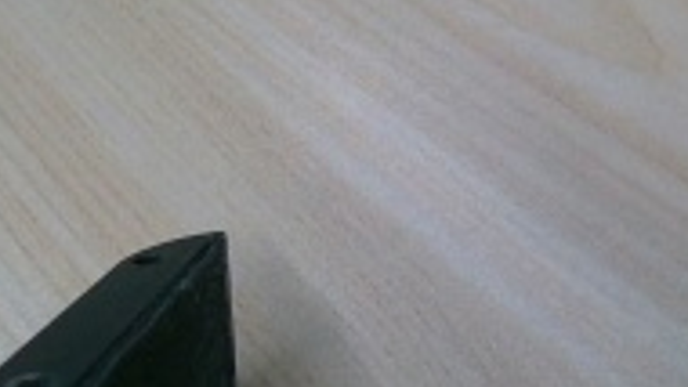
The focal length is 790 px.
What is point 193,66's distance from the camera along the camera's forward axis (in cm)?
13.5

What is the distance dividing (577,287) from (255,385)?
0.045 m

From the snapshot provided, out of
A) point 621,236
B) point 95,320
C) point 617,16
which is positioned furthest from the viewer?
point 617,16

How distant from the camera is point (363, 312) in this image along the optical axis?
0.108m

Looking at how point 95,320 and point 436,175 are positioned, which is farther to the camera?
point 436,175

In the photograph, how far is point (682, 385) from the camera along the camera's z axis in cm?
9.7

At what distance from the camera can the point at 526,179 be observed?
116 mm

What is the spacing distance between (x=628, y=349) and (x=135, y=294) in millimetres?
63

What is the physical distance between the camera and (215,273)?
8.4 centimetres

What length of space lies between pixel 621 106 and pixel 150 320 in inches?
3.24

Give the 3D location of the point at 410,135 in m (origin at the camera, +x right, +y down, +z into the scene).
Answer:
(0.011, -0.009, 0.123)

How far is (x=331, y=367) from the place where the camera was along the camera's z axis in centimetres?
10.5

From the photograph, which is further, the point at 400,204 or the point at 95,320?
the point at 400,204

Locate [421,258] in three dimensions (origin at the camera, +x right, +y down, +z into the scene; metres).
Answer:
(0.011, 0.009, 0.111)

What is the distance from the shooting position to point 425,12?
0.444 ft

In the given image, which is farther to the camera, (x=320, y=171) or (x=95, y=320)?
(x=320, y=171)

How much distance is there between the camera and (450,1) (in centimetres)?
13.6

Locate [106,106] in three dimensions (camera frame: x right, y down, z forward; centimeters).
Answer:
(-3.7, -1.4, 13.3)

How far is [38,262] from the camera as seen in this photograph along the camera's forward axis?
119mm

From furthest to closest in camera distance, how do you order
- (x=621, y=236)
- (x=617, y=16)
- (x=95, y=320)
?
(x=617, y=16) → (x=621, y=236) → (x=95, y=320)

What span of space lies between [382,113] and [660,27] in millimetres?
50

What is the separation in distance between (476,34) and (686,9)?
0.037m
